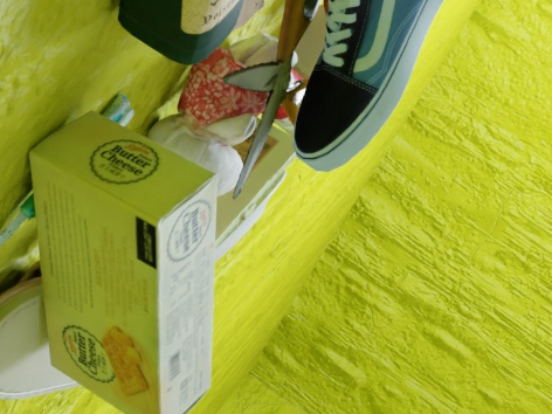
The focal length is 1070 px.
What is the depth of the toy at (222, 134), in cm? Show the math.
Endpoints: (188, 71), (266, 206)
True size ≈ 12.1 cm
Size in the image = √((266 - 188)² + (206 - 71)²) = 156 px
Distance = focal length × true size / size in the image = 1070 × 12.1 / 156 = 83.0 cm
